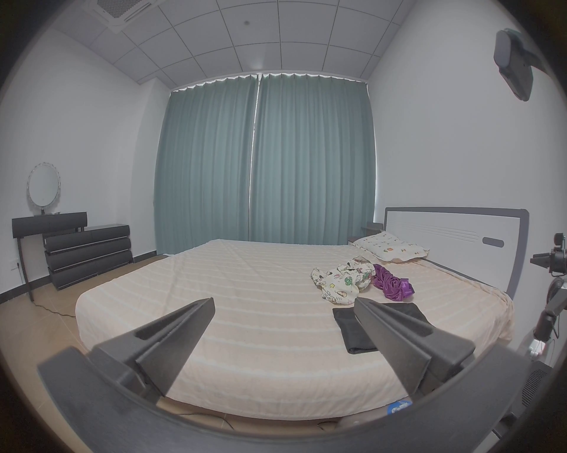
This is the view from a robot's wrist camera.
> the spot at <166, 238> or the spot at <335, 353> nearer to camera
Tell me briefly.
Looks like the spot at <335, 353>.
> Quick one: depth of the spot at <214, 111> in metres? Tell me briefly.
1.83 m from the camera.
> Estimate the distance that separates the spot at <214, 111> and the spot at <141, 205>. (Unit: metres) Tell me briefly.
roughly 1.78 m
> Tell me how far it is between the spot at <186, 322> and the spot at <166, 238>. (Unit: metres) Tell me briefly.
Estimated: 2.68 m.
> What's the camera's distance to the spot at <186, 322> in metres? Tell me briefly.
Close to 0.06 m.
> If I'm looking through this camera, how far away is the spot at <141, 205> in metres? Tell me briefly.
Somewhere near 1.76 m.
